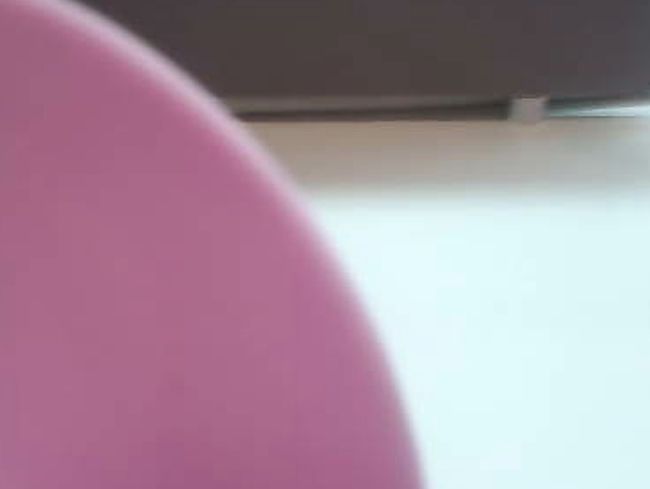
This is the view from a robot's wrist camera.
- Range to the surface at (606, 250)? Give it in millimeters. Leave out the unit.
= 422
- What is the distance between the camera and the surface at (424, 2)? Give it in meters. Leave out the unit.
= 0.51
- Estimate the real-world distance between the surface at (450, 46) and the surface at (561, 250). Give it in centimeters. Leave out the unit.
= 18
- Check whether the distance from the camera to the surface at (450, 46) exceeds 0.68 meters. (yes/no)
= No.
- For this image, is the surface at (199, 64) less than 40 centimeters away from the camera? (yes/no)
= No.
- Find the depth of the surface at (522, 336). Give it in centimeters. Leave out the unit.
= 36
